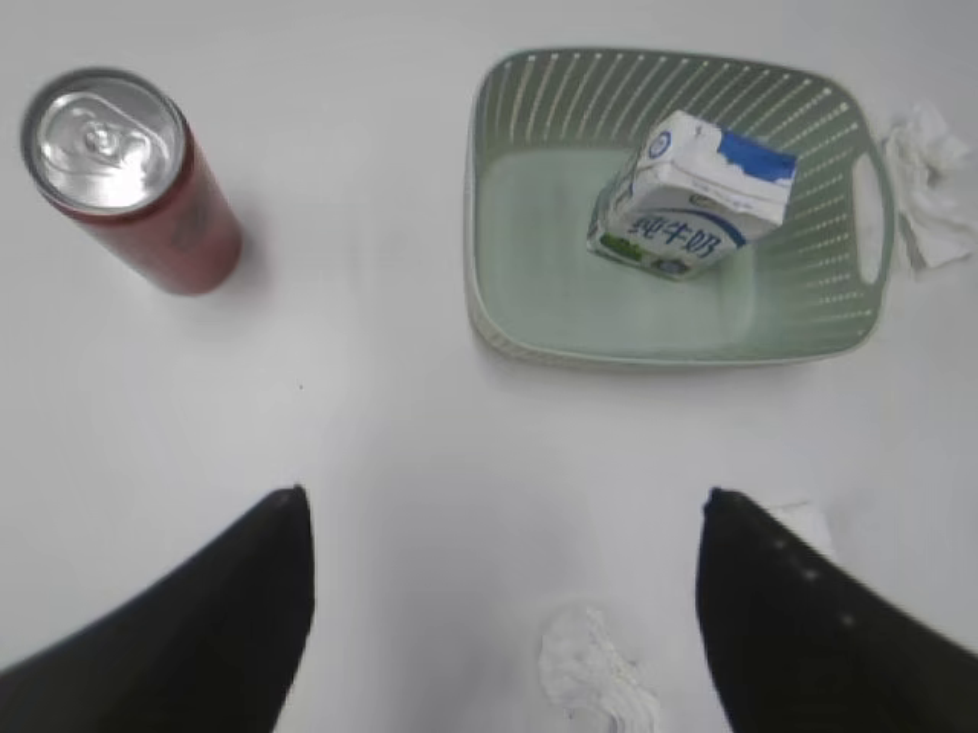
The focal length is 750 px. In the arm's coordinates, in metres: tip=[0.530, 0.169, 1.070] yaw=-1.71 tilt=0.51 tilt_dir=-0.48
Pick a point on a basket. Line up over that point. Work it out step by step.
Basket: at (520, 168)
Going straight down, the gripper lands at: (397, 466)
Offset right in the image ≈ 0.071 m
Offset up in the image ≈ 0.181 m
Image right, in the arm's axes = (cos(yaw), sin(yaw)) = (cos(-1.71), sin(-1.71)) = (-0.139, -0.990)
Image up, in the arm's axes = (-sin(yaw), cos(yaw)) = (0.990, -0.139)
Move = offset right × image right + offset up × image up = 0.071 × (-0.139, -0.990) + 0.181 × (0.990, -0.139) = (0.169, -0.095) m
New position = tip + move = (0.530, 0.169) + (0.169, -0.095) = (0.699, 0.074) m
Distance to move = √(0.169² + (-0.095)²) = 0.194 m
Lined up to begin with (within 0.02 m)? 0.194 ≥ 0.02, so no
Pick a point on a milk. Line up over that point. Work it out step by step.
Milk: at (688, 200)
Going straight down, the gripper lands at: (397, 466)
Offset right in the image ≈ 0.131 m
Offset up in the image ≈ 0.132 m
Image right, in the arm's axes = (cos(yaw), sin(yaw)) = (cos(-1.71), sin(-1.71)) = (-0.139, -0.990)
Image up, in the arm's axes = (-sin(yaw), cos(yaw)) = (0.990, -0.139)
Move = offset right × image right + offset up × image up = 0.131 × (-0.139, -0.990) + 0.132 × (0.990, -0.139) = (0.112, -0.148) m
New position = tip + move = (0.530, 0.169) + (0.112, -0.148) = (0.642, 0.021) m
Distance to move = √(0.112² + (-0.148)²) = 0.186 m
Lined up to begin with (within 0.02 m)? 0.186 ≥ 0.02, so no
